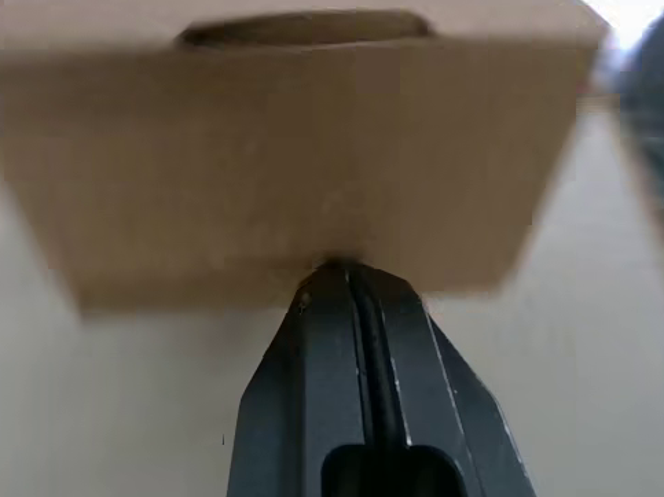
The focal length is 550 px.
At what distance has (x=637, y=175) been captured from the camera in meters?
0.202

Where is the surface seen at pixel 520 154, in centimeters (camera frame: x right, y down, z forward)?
(2.9, -1.5, 8.5)

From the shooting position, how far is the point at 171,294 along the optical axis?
0.321 ft

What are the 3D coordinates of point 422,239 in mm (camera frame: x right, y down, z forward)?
(16, -2, 96)

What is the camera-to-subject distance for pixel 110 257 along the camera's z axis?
0.290 ft

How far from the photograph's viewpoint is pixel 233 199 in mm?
83

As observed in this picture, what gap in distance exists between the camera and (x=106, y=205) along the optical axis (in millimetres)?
80

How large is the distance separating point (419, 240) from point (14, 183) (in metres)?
0.065

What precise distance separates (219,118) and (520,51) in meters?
0.041

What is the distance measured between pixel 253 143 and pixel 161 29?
0.061ft

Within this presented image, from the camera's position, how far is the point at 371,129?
77 millimetres

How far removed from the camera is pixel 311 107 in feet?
0.239

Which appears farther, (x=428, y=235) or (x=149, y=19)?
(x=428, y=235)

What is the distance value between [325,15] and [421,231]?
0.040 meters

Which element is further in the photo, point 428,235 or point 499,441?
point 428,235

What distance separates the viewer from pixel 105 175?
0.249 ft

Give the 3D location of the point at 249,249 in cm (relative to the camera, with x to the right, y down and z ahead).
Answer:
(-1.4, 0.0, 9.2)

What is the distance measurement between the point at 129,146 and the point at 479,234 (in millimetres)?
61

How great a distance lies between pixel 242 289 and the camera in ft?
0.325
